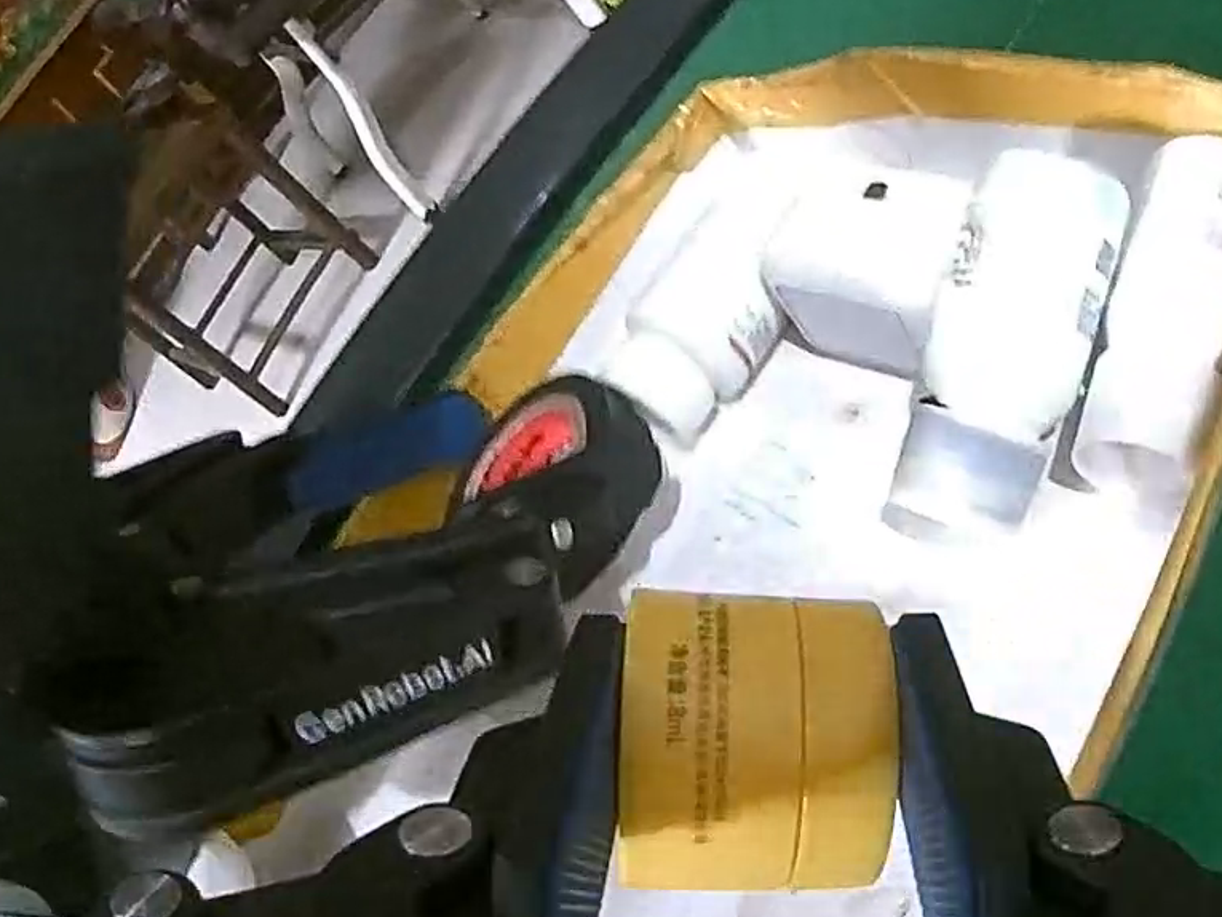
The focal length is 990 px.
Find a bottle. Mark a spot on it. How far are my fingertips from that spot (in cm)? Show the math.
Where the fingertips would meet: pixel (767, 653), depth ≈ 12.9 cm
Bottle: pixel (1018, 310), depth ≈ 18.8 cm
Forward = object depth - fingertip depth = 18.8 - 12.9 = 5.9 cm
Right of the fingertips ≈ 5.0 cm
Down from the fingertips ≈ -5.0 cm
Distance = sqrt(forward^2 + right^2 + down^2) = sqrt(5.9^2 + 5.0^2 + (-5.0)^2) = 9.2 cm
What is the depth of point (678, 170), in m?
0.30
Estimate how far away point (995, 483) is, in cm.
18.7
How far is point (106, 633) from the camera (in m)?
0.11
